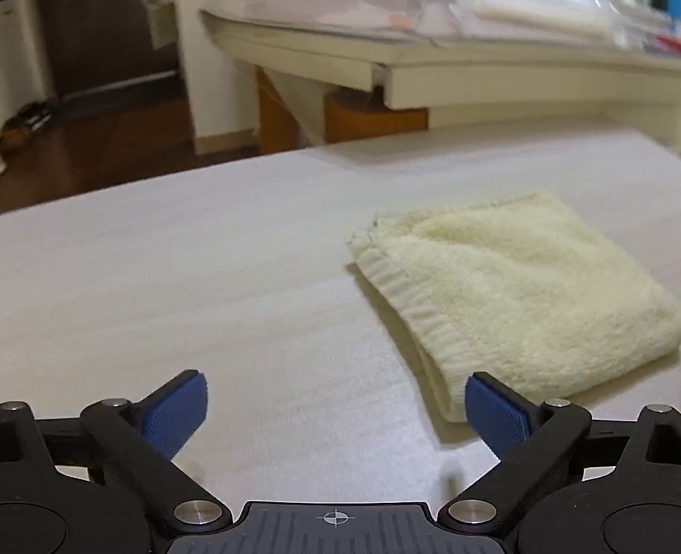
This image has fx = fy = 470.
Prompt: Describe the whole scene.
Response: A folded, pale yellow towel lies on a light-coloured tabletop in front of an open two-fingered gripper. Behind it is another pale surface with some plastic-wrapped items on top. A dark brown floor and a doorway can be seen at the upper left.

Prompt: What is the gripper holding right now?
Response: Nothing, it looks empty

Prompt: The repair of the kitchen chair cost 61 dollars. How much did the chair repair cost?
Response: 61 dollars

Prompt: depth of the towel seen at 513,294
[centimetres] Use a full sentence.
Response: The camera is separated from the towel seen at 513,294 by 21.6cm.

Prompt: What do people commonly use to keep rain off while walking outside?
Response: An umbrella

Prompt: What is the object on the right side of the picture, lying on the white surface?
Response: A folded cream towel

Prompt: does point 120,284 sit further than 10cm away from the lens
(Y/N)
Response: Y

Prompt: 500cm: is point 177,88 farther than that from the camera? (Y/N)
Response: N

